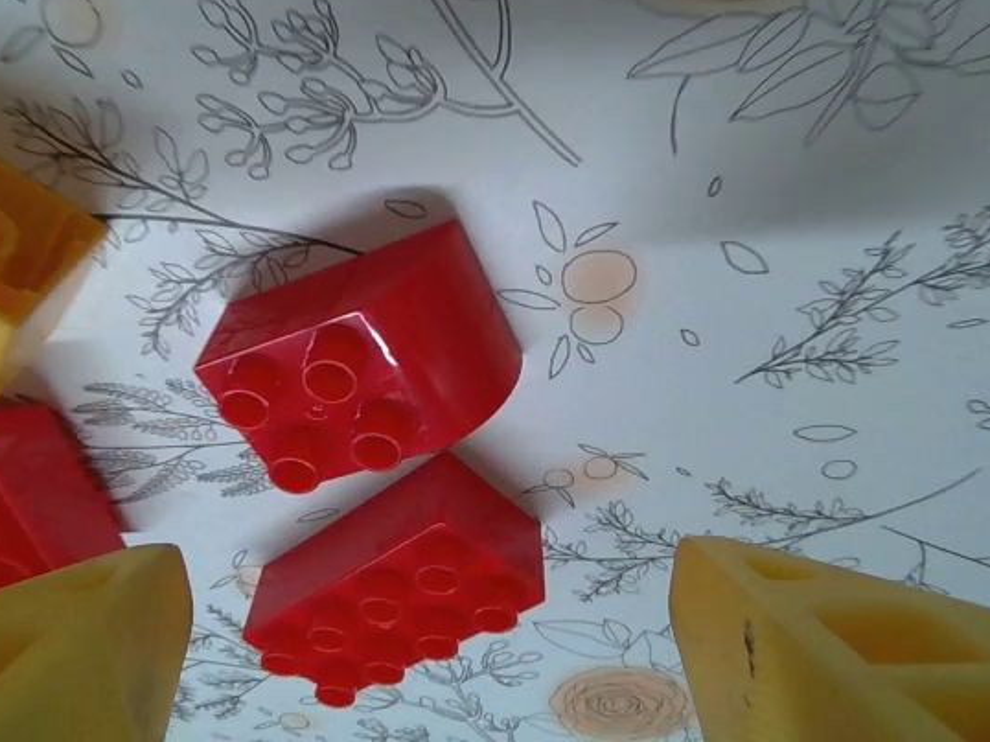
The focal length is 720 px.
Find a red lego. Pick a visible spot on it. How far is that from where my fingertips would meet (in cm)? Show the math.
Where the fingertips would meet: at (430, 573), depth ≈ 9.3 cm
Red lego: at (368, 363), depth ≈ 11.4 cm
Ahead = object depth − fingertip depth = 11.4 − 9.3 = 2.1 cm
Right of the fingertips ≈ -0.9 cm
Down from the fingertips ≈ -2.5 cm
Straight-line distance = √(ahead² + right² + down²) = √(2.1² + (-0.9)² + (-2.5)²) = 3.4 cm
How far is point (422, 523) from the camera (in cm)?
14.0
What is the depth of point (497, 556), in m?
0.141
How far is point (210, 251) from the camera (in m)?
0.129
